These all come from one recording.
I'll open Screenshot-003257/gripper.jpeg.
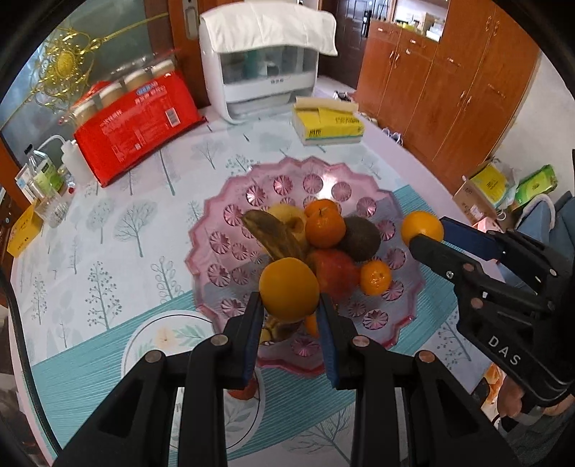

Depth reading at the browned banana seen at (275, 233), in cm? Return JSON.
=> {"result_cm": 21.4}
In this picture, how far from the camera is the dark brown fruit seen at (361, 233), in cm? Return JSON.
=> {"result_cm": 24.6}
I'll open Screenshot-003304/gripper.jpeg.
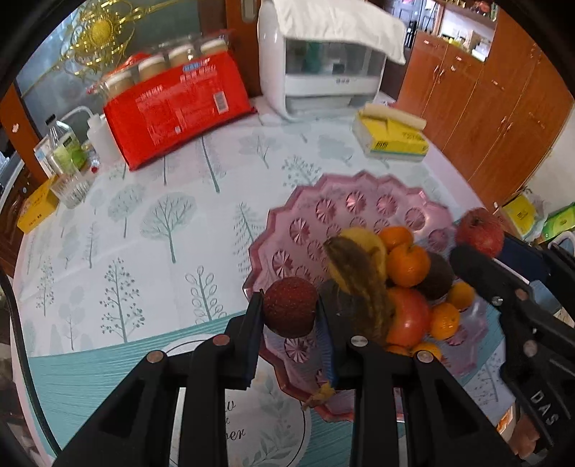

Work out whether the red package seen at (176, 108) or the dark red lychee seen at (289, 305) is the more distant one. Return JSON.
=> {"result": "red package"}
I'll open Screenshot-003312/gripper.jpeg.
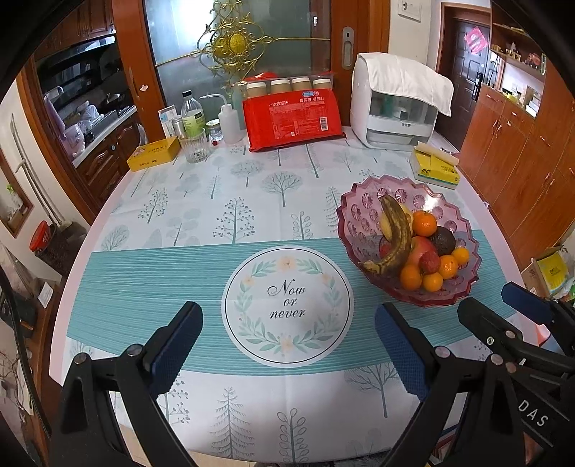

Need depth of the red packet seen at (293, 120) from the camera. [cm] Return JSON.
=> {"result_cm": 54.0}
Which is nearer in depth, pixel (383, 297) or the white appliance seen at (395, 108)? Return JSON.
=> {"result": "pixel (383, 297)"}
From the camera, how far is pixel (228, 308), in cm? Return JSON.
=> {"result_cm": 32.4}
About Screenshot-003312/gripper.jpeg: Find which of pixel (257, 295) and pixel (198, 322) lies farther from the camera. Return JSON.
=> {"result": "pixel (257, 295)"}
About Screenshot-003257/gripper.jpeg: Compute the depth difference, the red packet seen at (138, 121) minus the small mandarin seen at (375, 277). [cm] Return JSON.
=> {"result_cm": 11.1}
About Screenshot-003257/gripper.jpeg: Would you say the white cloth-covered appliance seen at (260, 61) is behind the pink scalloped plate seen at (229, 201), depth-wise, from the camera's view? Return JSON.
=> {"result": true}
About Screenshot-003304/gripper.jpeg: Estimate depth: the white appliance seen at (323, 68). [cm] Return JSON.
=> {"result_cm": 32.1}
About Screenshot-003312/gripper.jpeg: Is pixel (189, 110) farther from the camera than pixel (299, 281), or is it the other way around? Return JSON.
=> {"result": "pixel (189, 110)"}
